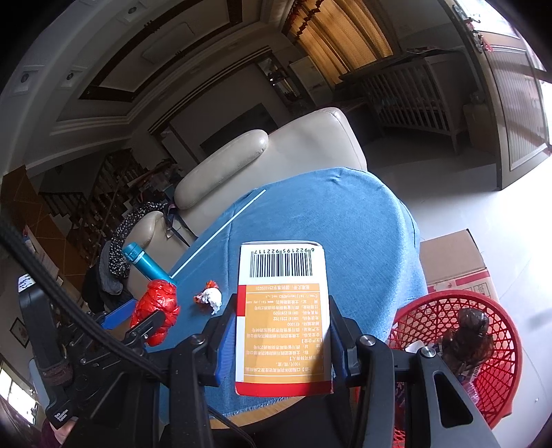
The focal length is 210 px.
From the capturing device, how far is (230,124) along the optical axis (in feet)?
13.541

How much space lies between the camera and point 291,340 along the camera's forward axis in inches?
3.63

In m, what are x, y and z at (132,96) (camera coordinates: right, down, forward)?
(-2.790, -2.785, 2.541)

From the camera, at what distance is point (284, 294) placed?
104 millimetres

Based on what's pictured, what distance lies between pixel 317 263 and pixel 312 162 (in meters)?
0.846

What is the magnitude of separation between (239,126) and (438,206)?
4.357 m

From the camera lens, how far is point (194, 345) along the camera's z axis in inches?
2.84

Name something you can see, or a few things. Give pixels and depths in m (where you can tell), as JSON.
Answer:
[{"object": "red basket", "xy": [497, 327]}, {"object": "medicine box", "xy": [282, 317], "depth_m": 0.098}]

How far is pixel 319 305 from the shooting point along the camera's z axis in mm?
100

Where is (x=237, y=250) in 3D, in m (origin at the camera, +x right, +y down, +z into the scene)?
(-0.122, 0.020, 0.604)

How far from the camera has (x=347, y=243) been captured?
1.206ft

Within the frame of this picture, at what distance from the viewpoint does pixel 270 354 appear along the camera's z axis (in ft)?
0.291

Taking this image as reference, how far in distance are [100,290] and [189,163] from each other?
4.109m

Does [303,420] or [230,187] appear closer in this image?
[303,420]

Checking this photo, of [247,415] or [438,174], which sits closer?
[247,415]

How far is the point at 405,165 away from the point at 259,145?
54.72 inches

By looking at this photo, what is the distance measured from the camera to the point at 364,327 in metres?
0.236

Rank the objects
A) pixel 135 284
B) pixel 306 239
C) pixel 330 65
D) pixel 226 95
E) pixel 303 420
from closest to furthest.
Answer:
pixel 303 420
pixel 306 239
pixel 135 284
pixel 330 65
pixel 226 95
